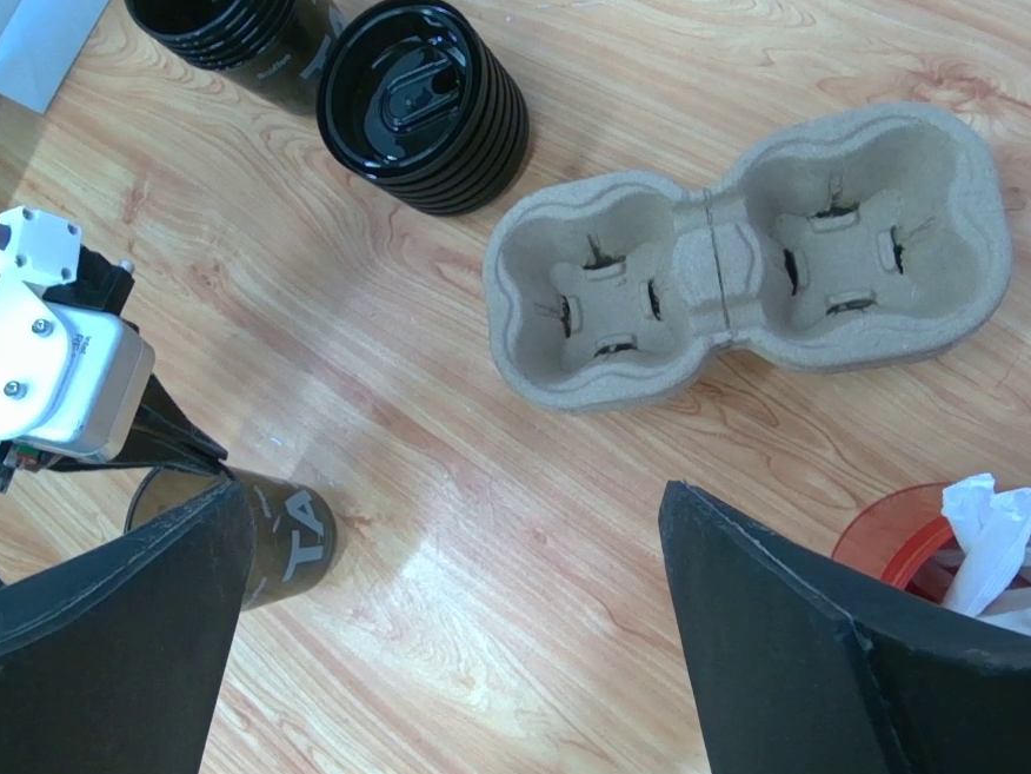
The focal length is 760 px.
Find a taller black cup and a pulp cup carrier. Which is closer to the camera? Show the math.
Taller black cup: at (225, 27), depth ~ 37.2 cm
Pulp cup carrier: at (746, 257), depth ~ 32.3 cm
Depths: 32.3 < 37.2
Closer to the camera: pulp cup carrier
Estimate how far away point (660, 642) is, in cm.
38.6
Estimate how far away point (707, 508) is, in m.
0.122
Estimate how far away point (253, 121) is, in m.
0.504
